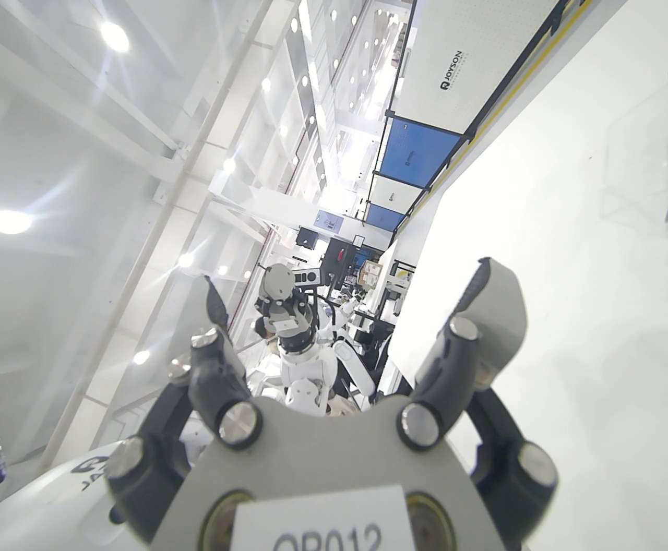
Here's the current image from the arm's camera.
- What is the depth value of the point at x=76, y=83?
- 229.1 cm
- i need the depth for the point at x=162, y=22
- 274.0 cm
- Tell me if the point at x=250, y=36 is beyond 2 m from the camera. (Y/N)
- Y
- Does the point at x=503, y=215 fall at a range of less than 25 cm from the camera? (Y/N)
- N
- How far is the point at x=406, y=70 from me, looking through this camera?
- 191.1 cm
